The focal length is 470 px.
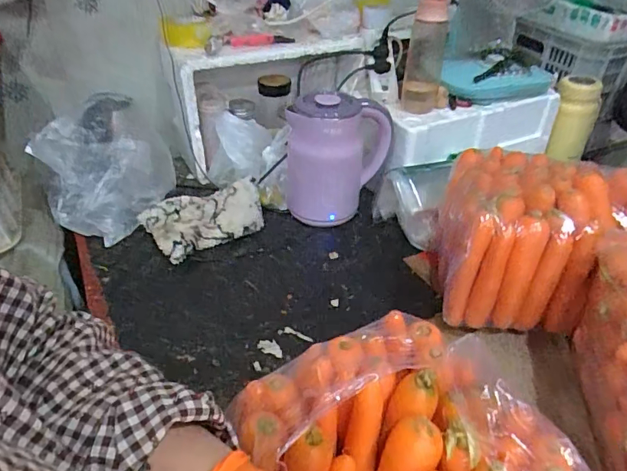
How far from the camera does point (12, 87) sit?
0.979 meters

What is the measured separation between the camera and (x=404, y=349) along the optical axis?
0.437 meters

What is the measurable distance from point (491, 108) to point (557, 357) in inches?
22.08

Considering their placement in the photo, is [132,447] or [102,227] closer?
[132,447]

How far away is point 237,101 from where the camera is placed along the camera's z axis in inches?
43.88

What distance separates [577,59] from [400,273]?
790 mm

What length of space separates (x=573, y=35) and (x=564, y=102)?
0.177m

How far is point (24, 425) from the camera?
0.766ft

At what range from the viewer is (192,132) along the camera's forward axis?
1.016 m

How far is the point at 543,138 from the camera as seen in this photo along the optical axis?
1082 millimetres

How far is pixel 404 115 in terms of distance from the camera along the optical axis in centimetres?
97.7

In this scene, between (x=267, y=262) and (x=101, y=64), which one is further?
(x=101, y=64)

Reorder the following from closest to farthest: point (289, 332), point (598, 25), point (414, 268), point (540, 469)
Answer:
point (540, 469), point (289, 332), point (414, 268), point (598, 25)

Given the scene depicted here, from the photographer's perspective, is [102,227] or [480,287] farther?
[102,227]

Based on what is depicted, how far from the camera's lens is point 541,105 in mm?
1032

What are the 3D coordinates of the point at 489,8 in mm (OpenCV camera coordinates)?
(386, -496, 1022)

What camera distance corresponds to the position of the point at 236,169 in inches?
39.44

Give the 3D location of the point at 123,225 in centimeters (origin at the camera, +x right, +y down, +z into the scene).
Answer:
(-36.5, -2.0, 89.4)

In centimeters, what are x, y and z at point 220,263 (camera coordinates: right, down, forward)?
(-17.3, 5.2, 86.8)

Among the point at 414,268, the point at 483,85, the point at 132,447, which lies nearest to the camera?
the point at 132,447

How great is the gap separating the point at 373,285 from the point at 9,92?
86.3cm

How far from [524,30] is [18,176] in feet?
4.563

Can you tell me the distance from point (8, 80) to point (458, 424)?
42.26 inches
